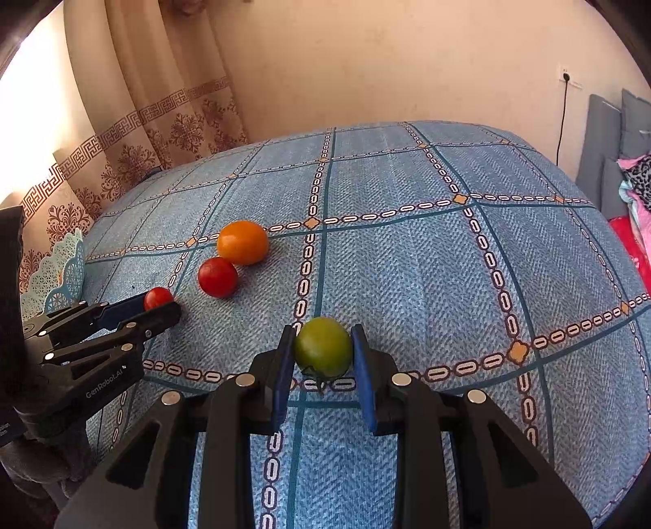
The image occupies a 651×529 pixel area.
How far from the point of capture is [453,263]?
148 mm

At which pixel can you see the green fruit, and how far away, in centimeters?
(323, 347), 10.5 centimeters

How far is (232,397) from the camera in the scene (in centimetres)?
6.8

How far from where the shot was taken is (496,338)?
10.8cm

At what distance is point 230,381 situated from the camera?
2.96 inches

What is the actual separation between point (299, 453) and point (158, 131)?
803 millimetres

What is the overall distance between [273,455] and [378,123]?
0.46 meters

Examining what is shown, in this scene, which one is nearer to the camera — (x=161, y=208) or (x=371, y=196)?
(x=371, y=196)

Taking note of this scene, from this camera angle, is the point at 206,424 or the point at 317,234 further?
the point at 317,234

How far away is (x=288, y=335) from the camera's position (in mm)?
110

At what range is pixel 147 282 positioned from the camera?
20.1cm

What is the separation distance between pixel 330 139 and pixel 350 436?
369 mm

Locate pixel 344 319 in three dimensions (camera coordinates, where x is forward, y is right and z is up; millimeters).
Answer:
(142, 12, -29)

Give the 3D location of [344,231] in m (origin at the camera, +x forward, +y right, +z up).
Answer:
(0.192, 0.017, 0.028)

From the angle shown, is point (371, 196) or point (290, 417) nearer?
point (290, 417)

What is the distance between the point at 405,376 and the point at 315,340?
0.140 ft

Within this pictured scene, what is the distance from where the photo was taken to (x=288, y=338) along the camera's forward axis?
0.11 m

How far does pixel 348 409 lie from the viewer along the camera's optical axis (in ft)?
0.35
